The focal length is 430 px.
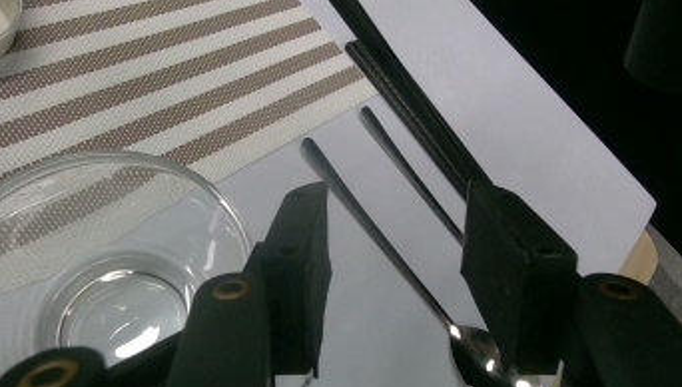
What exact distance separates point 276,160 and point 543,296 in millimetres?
186

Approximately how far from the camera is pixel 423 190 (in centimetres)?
27.1

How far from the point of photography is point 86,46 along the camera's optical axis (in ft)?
0.744

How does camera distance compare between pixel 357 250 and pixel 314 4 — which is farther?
pixel 314 4

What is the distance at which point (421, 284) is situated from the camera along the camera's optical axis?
24.2 centimetres

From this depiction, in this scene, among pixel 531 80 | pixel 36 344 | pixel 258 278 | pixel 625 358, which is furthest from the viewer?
pixel 531 80

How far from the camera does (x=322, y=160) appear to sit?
0.250 m

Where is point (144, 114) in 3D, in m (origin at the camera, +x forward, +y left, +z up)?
(0.223, 0.100, 0.040)

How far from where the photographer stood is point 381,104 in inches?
11.36

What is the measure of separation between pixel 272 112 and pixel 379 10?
0.460ft

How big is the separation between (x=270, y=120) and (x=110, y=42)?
92mm

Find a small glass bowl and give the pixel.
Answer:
(82, 274)

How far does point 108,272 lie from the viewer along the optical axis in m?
0.186

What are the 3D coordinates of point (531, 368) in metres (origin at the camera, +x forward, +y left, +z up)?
(0.076, -0.034, -0.031)

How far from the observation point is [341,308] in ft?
0.718

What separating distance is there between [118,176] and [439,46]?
0.252 meters

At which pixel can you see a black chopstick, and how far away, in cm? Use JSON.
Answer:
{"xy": [411, 114], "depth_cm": 29.3}

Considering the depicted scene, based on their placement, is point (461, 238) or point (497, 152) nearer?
point (461, 238)

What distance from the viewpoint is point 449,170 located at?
0.940ft
